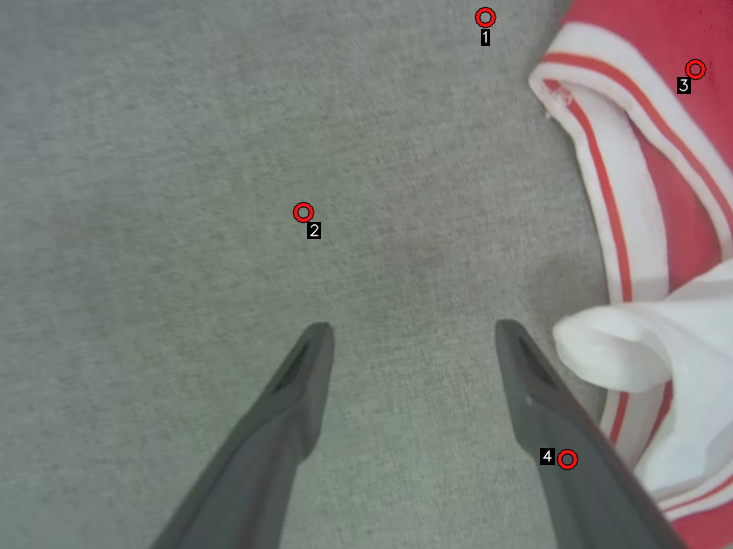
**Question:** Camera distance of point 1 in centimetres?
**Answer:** 13.3

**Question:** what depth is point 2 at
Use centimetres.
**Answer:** 14.4

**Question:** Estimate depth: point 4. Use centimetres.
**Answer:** 6.4

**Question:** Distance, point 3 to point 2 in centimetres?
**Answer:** 14.0

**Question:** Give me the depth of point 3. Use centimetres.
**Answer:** 12.1

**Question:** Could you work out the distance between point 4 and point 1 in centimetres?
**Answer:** 13.6

